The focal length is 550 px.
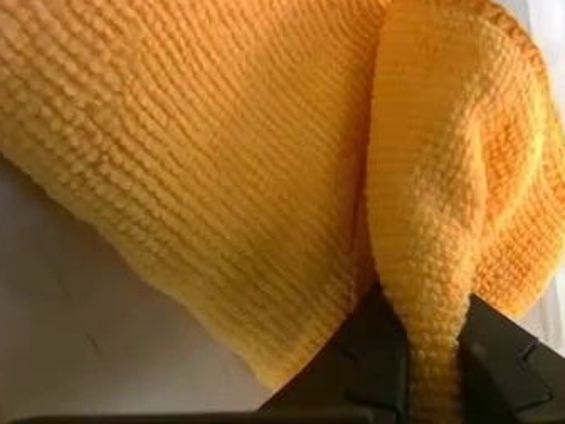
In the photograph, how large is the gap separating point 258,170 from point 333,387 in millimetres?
43

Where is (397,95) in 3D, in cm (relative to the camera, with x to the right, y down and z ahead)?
(2.1, -2.1, 9.7)

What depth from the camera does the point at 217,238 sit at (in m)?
0.091

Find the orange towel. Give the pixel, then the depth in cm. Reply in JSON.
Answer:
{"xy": [422, 298], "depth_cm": 8.1}

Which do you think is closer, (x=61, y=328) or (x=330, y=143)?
(x=61, y=328)

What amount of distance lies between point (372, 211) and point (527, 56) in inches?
1.69

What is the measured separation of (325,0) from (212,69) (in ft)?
0.096

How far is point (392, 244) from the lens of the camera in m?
0.087

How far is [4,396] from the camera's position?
0.253 feet

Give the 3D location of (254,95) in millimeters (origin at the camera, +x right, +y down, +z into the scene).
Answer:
(-4, -20, 94)

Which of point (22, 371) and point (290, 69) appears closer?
point (22, 371)

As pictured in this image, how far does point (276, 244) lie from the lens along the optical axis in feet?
0.317

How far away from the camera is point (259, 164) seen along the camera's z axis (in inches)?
3.73

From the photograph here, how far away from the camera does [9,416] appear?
78 millimetres

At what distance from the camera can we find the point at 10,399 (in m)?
0.078

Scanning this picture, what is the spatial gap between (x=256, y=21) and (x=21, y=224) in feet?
0.157

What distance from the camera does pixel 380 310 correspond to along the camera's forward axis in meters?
0.085
